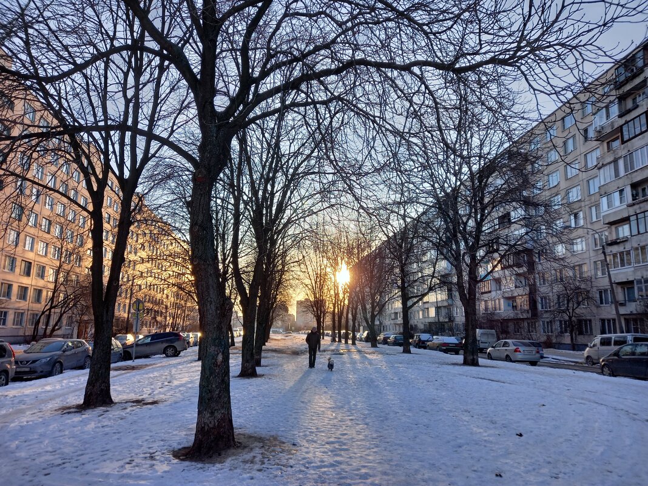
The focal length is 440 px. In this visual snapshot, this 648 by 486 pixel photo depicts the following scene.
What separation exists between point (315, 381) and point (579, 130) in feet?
38.9

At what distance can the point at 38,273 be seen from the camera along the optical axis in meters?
46.1

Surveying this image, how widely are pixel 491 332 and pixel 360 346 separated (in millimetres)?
13199

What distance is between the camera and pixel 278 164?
13.6 metres

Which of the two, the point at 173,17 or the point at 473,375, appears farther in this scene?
the point at 473,375

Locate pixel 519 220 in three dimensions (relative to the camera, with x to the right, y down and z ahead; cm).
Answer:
(749, -86, 1688)

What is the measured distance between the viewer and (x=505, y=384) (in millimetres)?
13750

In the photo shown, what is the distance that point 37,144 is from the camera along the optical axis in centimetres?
739

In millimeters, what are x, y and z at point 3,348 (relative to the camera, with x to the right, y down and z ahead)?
(-11016, 3634, 15117)

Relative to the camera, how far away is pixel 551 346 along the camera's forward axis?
4603 cm

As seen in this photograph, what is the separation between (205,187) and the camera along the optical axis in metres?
6.82

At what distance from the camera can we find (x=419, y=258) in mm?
14680

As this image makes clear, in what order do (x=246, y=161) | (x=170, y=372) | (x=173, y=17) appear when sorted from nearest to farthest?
(x=173, y=17), (x=246, y=161), (x=170, y=372)

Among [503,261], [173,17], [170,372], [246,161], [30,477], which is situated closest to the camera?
[30,477]

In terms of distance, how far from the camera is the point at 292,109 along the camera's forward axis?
7586 millimetres

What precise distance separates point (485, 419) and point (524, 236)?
40.5 feet

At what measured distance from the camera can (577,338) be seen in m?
42.5

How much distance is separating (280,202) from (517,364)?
17.5 meters

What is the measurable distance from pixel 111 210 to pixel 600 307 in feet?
179

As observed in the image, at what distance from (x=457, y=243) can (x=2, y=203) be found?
39.0 ft

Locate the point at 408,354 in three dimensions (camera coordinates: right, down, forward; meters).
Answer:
(5.92, 7.76, 30.70)

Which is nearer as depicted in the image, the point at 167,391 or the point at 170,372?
the point at 167,391

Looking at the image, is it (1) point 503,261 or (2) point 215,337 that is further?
(1) point 503,261
